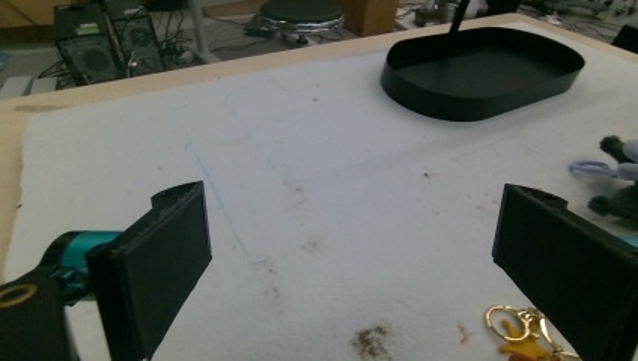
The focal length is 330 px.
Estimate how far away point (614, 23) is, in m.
2.783
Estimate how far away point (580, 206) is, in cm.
27.2
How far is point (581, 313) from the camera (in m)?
0.069
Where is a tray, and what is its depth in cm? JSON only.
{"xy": [453, 106], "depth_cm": 34.4}
